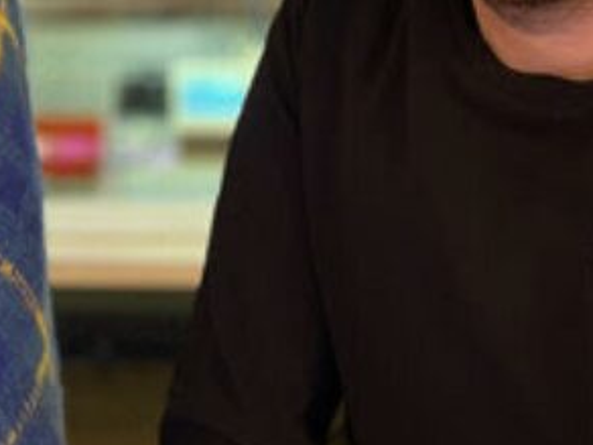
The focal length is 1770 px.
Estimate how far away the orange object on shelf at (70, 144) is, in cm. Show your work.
Opposite edges: (38, 147), (106, 147)
Actual size: about 9.0 cm
Size in pixels = 106 - 38 = 68 px
Depth = focal length * actual size / size in pixels = 1770 * 9.0 / 68 = 234.3 cm
